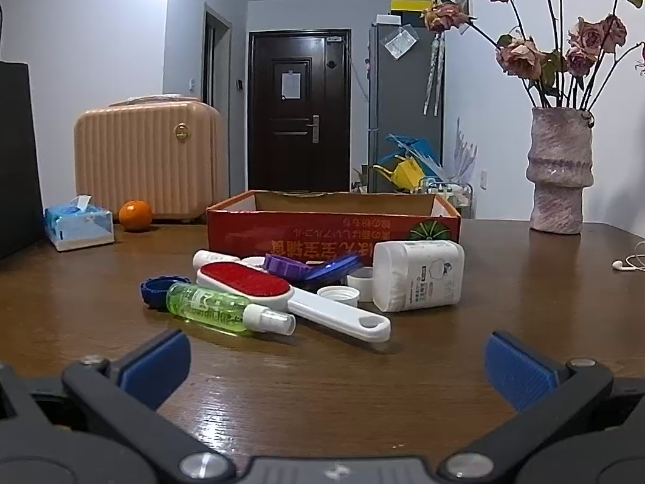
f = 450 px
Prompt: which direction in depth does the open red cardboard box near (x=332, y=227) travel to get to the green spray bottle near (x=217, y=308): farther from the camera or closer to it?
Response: closer

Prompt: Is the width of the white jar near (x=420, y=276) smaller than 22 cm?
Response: Yes

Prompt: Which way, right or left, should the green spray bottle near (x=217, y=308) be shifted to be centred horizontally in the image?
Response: right

